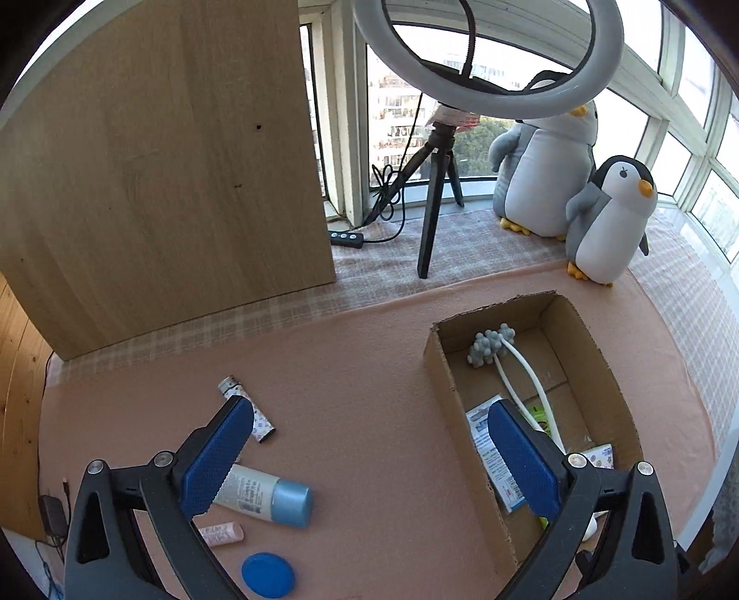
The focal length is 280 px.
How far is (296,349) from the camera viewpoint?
1.039ft

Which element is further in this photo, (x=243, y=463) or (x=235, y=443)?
(x=243, y=463)

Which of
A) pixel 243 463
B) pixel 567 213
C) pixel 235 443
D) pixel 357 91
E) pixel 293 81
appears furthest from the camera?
pixel 567 213

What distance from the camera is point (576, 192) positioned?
0.334 meters

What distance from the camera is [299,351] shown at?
1.033ft

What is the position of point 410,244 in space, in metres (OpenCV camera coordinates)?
(0.063, -0.100, 0.415)

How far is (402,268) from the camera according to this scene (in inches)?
15.22

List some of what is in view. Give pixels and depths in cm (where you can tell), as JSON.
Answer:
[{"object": "pink tube", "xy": [222, 533], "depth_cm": 17.6}, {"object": "tripod", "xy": [439, 185], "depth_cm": 32.2}, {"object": "patterned lighter", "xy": [262, 427], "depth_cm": 25.3}, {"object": "blue lid", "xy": [268, 575]}, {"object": "wooden panel", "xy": [162, 162], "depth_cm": 20.1}, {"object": "box", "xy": [444, 383]}]

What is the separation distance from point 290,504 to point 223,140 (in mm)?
343

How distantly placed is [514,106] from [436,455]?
14.54 inches

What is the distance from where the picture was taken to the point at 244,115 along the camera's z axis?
0.202m

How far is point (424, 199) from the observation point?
46.9 centimetres

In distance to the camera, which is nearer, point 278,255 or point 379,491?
point 379,491

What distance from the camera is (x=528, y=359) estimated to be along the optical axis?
292 mm

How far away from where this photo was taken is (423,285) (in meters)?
0.368

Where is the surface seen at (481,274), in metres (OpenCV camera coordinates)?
(0.160, -0.052, 0.378)

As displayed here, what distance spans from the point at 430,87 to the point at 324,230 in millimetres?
209

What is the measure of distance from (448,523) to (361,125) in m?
0.465
